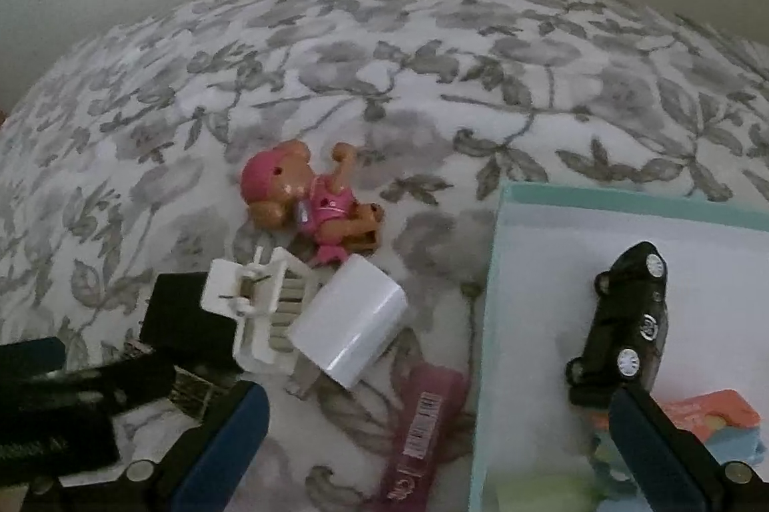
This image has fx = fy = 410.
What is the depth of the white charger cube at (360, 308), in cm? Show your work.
Actual span ≈ 4.1 cm
Endpoints: (315, 364), (387, 276)
Span in the image = √((387 − 315)² + (364 − 276)²) = 114 px
Distance = focal length × actual span / span in the image = 410 × 4.1 / 114 = 14.7 cm
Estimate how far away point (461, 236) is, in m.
0.202
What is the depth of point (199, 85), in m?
0.295
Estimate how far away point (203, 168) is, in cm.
24.0
